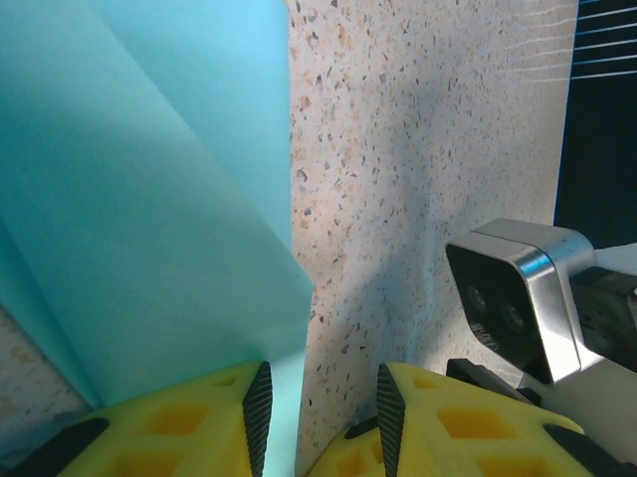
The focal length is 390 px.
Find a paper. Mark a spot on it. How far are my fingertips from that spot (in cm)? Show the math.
Where the fingertips would meet: at (323, 380), depth: about 9.3 cm
Paper: at (166, 282), depth: about 7.5 cm
Ahead = object depth - fingertip depth = 7.5 - 9.3 = -1.8 cm
Right of the fingertips: about -3.1 cm
Down from the fingertips: about -2.5 cm
Straight-line distance = sqrt(ahead^2 + right^2 + down^2) = sqrt((-1.8)^2 + (-3.1)^2 + (-2.5)^2) = 4.4 cm
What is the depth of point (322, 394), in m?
0.129
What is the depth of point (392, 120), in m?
0.142
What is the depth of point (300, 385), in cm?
11.6
